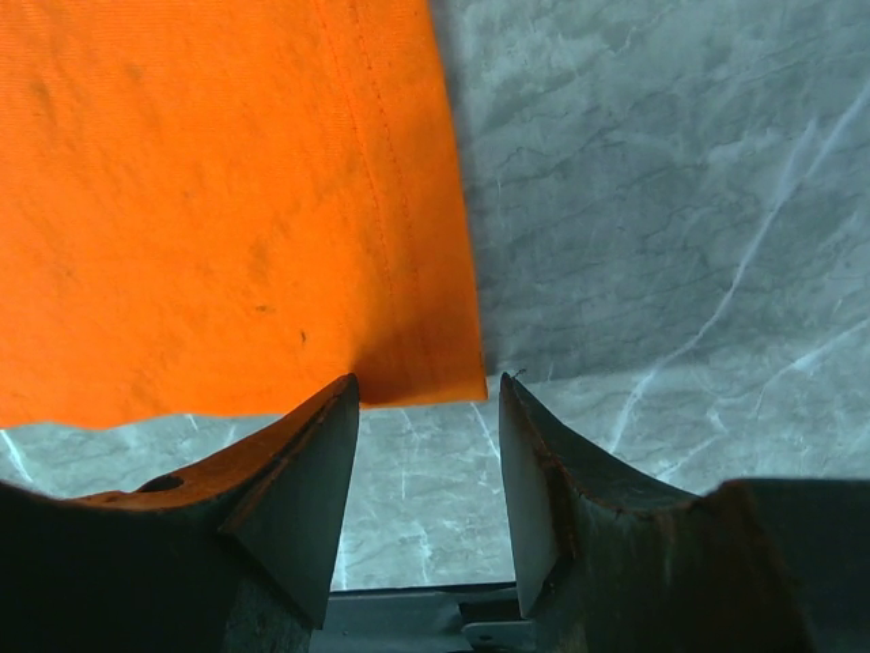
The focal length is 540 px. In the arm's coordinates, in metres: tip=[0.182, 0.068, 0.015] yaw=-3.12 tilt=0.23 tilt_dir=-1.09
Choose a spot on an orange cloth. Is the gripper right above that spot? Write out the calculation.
Orange cloth: at (234, 231)
Spot straight below the gripper: (430, 373)
Offset right in the image ≈ -0.047 m
Offset up in the image ≈ 0.044 m
Image right, in the arm's axes = (cos(yaw), sin(yaw)) = (cos(-3.12), sin(-3.12)) = (-1.000, -0.022)
Image up, in the arm's axes = (-sin(yaw), cos(yaw)) = (0.022, -1.000)
Move = offset right * image right + offset up * image up = -0.047 * (-1.000, -0.022) + 0.044 * (0.022, -1.000) = (0.048, -0.043) m
New position = tip + move = (0.182, 0.068) + (0.048, -0.043) = (0.230, 0.025) m
Length of the move = sqrt(0.048^2 + (-0.043)^2) = 0.064 m
Lined up (within 0.02 m)? 0.064 >= 0.02, so no
